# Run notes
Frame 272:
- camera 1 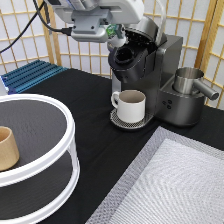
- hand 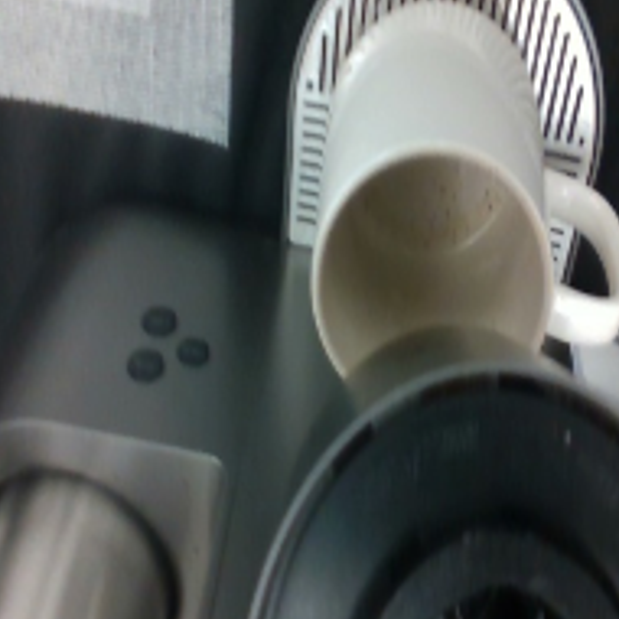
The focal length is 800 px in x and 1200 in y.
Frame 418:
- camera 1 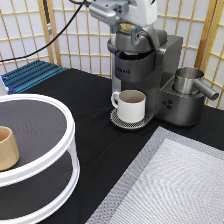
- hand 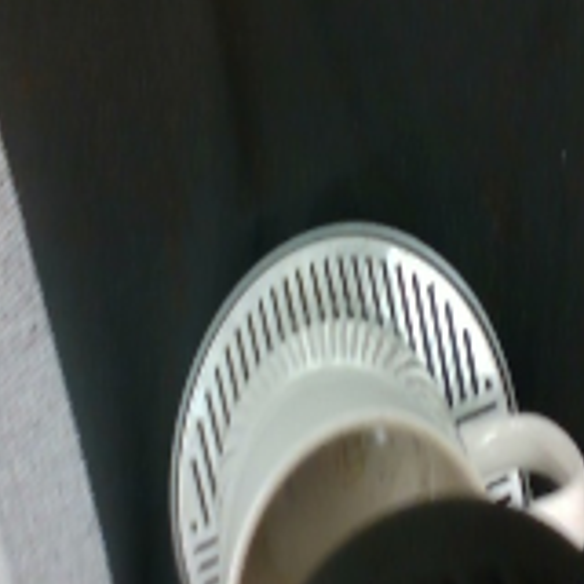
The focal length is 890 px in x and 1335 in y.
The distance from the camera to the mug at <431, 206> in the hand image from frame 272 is thirty-nine centimetres.
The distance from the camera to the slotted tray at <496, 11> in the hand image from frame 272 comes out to thirty-six centimetres.
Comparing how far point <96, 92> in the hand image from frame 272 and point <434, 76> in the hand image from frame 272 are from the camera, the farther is point <96, 92> in the hand image from frame 272.
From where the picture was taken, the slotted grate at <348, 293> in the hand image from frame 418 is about thirty-seven centimetres away.
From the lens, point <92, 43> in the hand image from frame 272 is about forty-two centimetres away.
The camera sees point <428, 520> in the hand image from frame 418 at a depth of nineteen centimetres.
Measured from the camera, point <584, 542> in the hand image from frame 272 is sixteen centimetres away.
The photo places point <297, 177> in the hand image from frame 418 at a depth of thirty-eight centimetres.
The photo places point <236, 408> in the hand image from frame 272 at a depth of thirty-five centimetres.
